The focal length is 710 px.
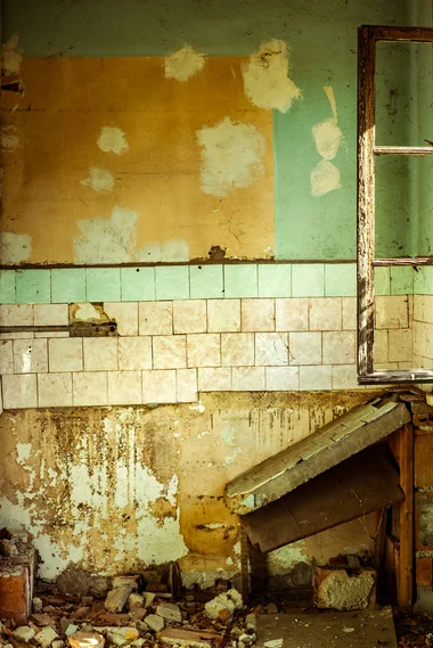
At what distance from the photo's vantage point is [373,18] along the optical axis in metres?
4.06

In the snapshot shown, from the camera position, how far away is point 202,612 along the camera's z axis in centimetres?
389

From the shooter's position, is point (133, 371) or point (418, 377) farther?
point (133, 371)

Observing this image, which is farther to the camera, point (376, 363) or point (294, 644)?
point (376, 363)

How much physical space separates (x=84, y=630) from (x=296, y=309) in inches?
80.9

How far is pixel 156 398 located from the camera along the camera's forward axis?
4090 millimetres

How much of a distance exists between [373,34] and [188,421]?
7.43 feet

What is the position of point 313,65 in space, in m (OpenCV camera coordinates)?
(0.56, -1.48, 4.05)

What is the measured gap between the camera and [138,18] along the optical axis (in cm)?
397

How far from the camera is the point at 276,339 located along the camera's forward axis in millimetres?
4106

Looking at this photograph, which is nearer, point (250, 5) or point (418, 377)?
point (418, 377)

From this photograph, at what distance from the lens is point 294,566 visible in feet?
13.7

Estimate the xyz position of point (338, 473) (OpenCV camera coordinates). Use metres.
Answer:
(0.67, 0.82, 3.91)

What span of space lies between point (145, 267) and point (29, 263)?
2.16 feet

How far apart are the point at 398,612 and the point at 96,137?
3.09 m

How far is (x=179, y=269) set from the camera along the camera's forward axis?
405 centimetres

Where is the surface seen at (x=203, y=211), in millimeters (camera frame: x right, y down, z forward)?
(-75, -646, 4061)

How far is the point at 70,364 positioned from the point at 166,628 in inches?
59.1

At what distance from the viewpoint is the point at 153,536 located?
163 inches

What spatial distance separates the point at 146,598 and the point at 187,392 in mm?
1154

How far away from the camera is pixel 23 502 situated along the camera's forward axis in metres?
4.09
